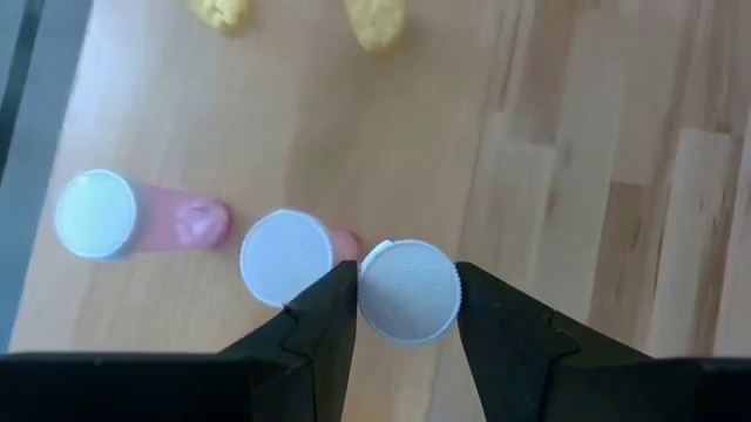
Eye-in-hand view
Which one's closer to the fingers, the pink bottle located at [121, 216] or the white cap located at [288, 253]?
The white cap sits closer.

